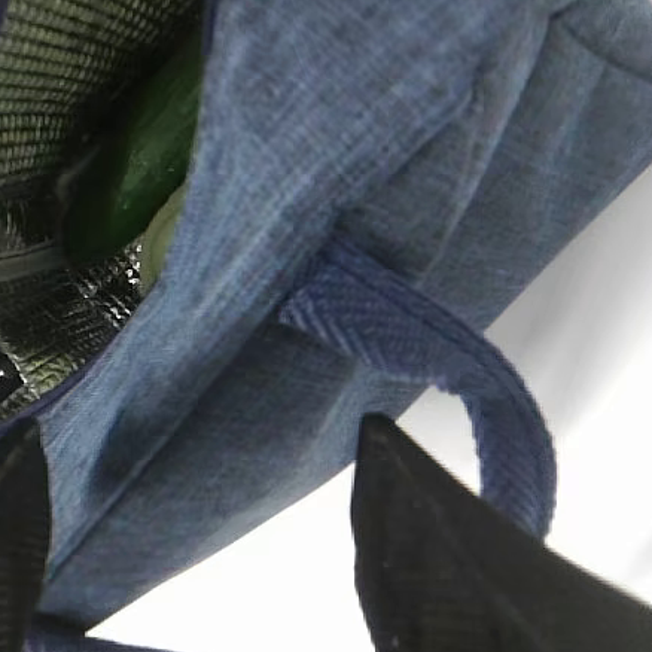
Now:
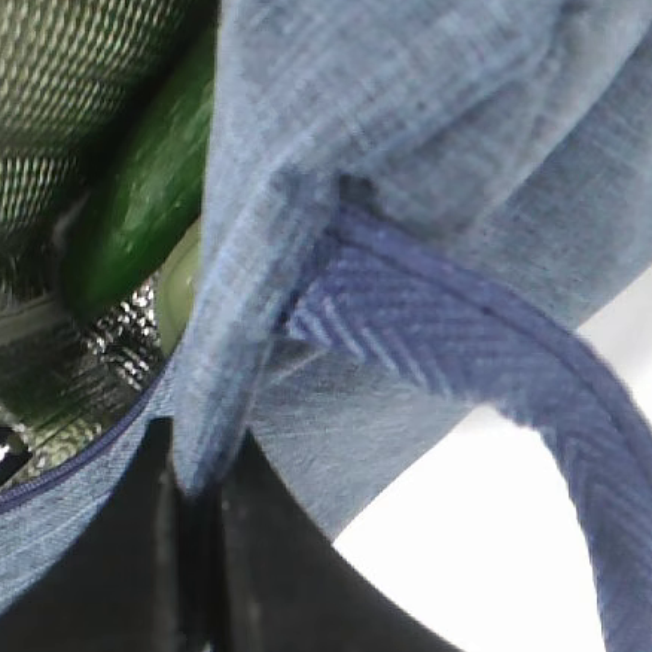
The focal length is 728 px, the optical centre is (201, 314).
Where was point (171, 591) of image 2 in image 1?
on the gripper
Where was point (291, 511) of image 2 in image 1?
on the gripper
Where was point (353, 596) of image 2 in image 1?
on the gripper
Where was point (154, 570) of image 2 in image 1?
on the gripper
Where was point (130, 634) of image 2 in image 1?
on the gripper
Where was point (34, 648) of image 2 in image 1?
on the gripper
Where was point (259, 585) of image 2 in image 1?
on the gripper
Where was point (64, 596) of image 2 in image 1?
on the gripper
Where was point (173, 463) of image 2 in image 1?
moved
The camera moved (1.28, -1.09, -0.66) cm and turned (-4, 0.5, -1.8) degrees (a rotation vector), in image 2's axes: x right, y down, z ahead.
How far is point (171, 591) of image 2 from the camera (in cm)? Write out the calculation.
Match in image 1: it moves with the camera, so can't triangulate
Depth by eye ≈ 7.4 cm
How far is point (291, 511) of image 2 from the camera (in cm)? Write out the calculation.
Match in image 1: it moves with the camera, so can't triangulate
Depth by eye ≈ 8.8 cm
